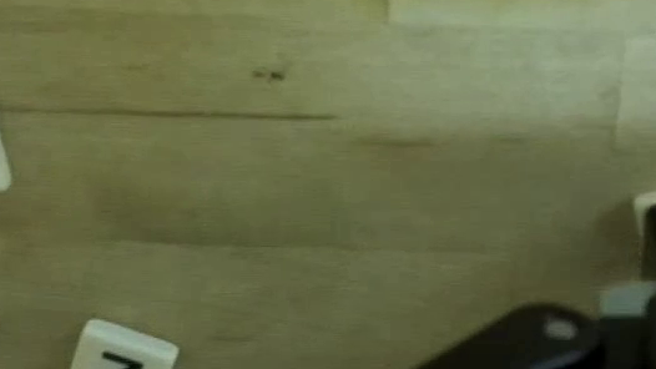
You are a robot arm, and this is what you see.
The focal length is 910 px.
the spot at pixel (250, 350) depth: 20 cm.
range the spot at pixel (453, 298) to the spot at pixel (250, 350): 4 cm.
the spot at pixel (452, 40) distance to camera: 16 cm.
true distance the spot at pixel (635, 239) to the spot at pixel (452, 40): 5 cm.
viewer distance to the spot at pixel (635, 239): 17 cm.
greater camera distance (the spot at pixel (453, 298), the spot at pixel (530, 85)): The spot at pixel (453, 298).
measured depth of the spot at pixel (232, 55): 17 cm.
